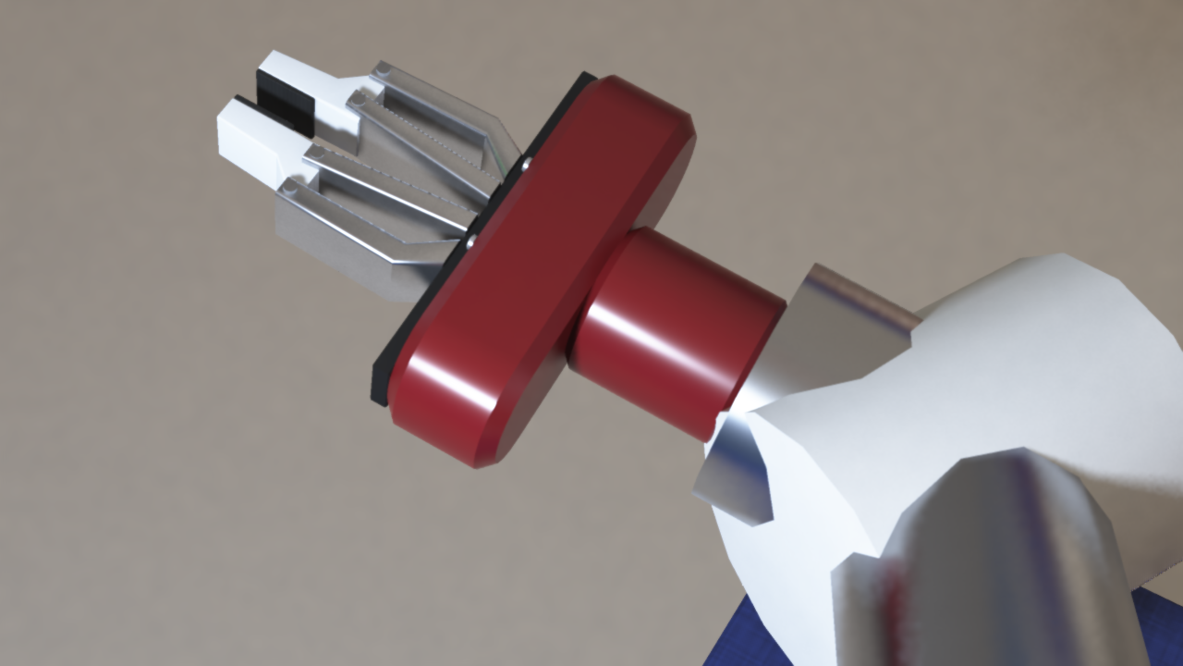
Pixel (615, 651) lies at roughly five feet from the camera.
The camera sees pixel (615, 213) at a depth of two feet.
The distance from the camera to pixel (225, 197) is six feet.
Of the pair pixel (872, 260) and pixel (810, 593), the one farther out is pixel (872, 260).
